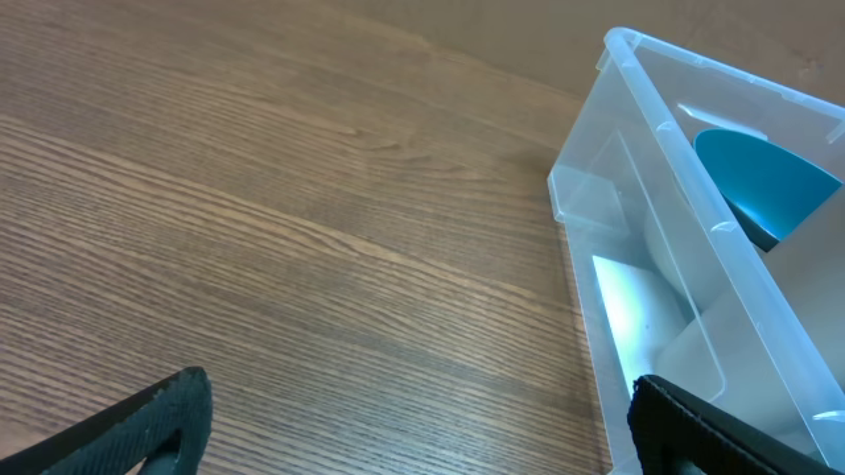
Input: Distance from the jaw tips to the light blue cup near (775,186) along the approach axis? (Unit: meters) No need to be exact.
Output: Estimated 0.27 meters.
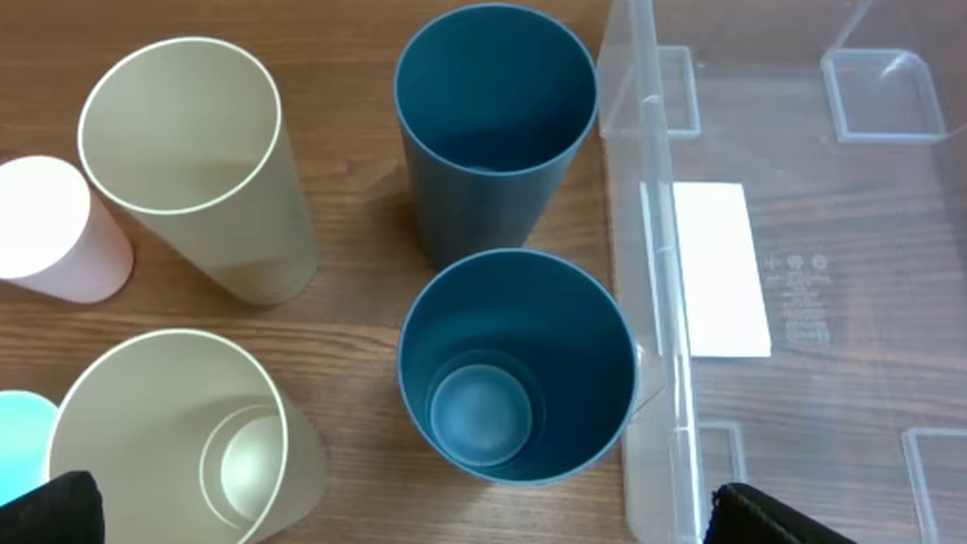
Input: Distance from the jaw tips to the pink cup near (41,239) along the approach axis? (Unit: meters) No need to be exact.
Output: Estimated 0.27 meters.
